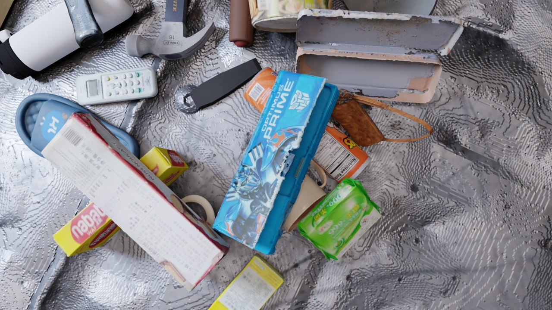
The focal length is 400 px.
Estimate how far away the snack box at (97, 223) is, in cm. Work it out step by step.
Opposite edges: (64, 252), (176, 151)
Physical span ≈ 23.1 cm
Span in the image = sqrt((176 - 64)^2 + (252 - 151)^2) = 151 px
Depth = focal length * physical span / span in the image = 400 * 23.1 / 151 = 61.2 cm
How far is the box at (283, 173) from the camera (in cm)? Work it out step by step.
Opposite edges: (312, 75), (242, 242)
Physical span ≈ 24.4 cm
Span in the image = sqrt((312 - 242)^2 + (242 - 75)^2) = 181 px
Depth = focal length * physical span / span in the image = 400 * 24.4 / 181 = 53.9 cm
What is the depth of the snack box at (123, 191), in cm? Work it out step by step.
Opposite edges: (60, 128), (210, 269)
Physical span ≈ 27.9 cm
Span in the image = sqrt((210 - 60)^2 + (269 - 128)^2) = 206 px
Depth = focal length * physical span / span in the image = 400 * 27.9 / 206 = 54.2 cm
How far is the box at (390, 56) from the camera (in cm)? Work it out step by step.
Opposite edges: (296, 22), (462, 33)
Physical span ≈ 23.9 cm
Span in the image = sqrt((462 - 296)^2 + (33 - 22)^2) = 166 px
Depth = focal length * physical span / span in the image = 400 * 23.9 / 166 = 57.6 cm
